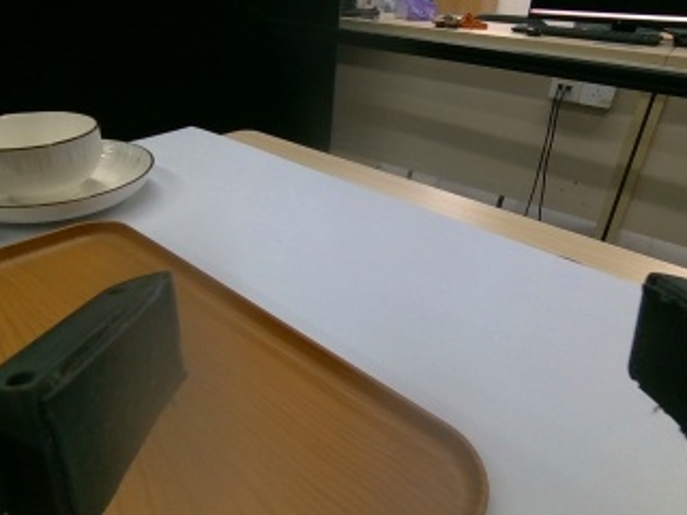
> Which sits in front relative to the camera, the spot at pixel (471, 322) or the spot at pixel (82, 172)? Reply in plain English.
Pretty sure it's the spot at pixel (471, 322).
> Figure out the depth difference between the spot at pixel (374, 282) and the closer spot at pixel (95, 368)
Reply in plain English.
My estimate is 11.6 inches.
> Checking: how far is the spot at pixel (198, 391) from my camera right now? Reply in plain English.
The depth is 10.1 inches.
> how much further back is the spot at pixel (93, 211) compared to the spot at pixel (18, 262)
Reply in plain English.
2.3 inches farther.
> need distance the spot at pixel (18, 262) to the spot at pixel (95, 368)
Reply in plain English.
I get 14.6 inches.
